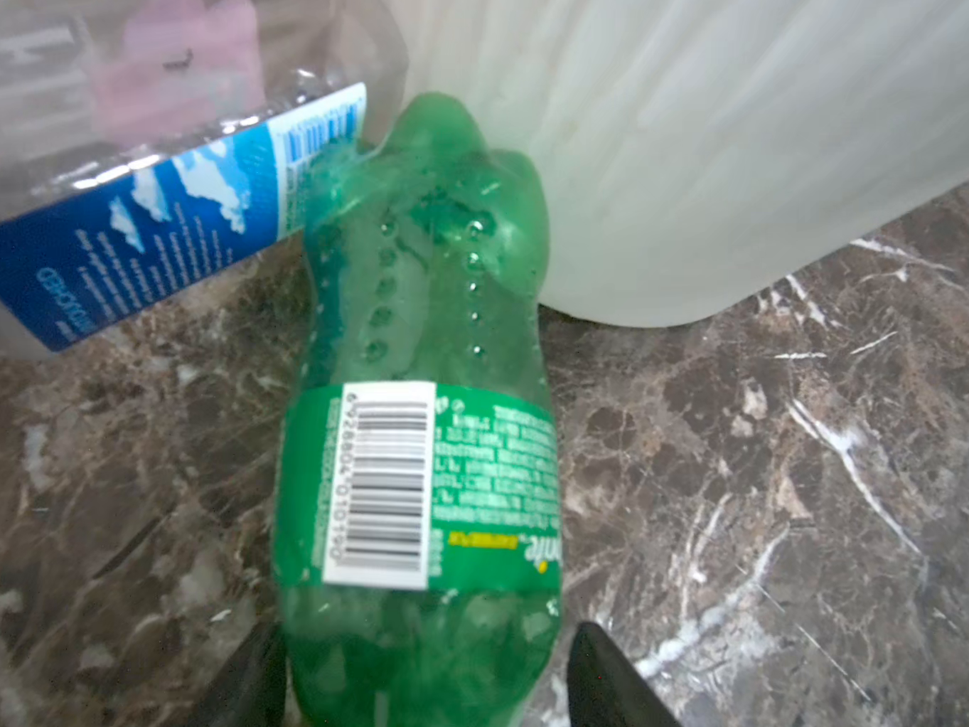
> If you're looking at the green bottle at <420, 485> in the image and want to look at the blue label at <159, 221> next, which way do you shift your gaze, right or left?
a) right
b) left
b
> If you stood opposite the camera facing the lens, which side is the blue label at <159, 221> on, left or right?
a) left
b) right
b
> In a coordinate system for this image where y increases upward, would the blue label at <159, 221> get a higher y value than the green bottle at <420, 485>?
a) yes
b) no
a
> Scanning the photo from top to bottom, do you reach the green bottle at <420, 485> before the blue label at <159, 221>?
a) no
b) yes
a
